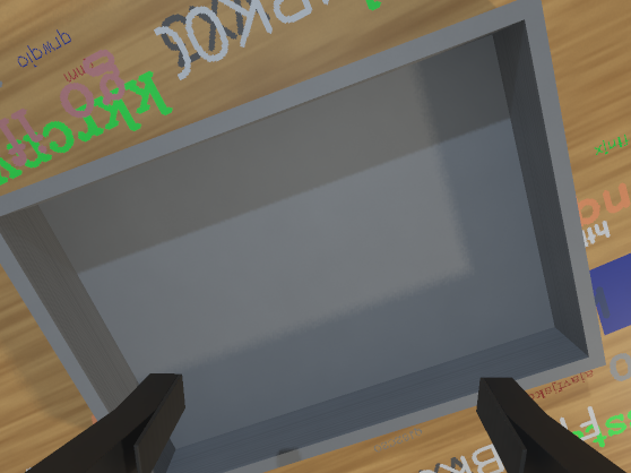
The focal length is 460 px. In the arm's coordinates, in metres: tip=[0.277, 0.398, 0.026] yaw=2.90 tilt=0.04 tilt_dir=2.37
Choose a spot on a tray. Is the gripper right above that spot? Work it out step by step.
Tray: pixel (320, 255)
Where the gripper would land: (324, 276)
Gap right in the image ≈ -0.002 m
Gap up in the image ≈ 0.011 m
Image right, in the arm's axes = (cos(yaw), sin(yaw)) = (cos(2.90), sin(2.90)) = (-0.971, 0.239)
Image up, in the arm's axes = (-sin(yaw), cos(yaw)) = (-0.239, -0.971)
Move = gap right × image right + gap up × image up = -0.002 × (-0.971, 0.239) + 0.011 × (-0.239, -0.971) = (-0.001, -0.011) m
Goal = tip + move = (0.277, 0.398) + (-0.001, -0.011) = (0.276, 0.387) m
Length of the move = √((-0.001)² + (-0.011)²) = 0.011 m
Lined up (within 0.02 m)? 0.011 < 0.02, so yes
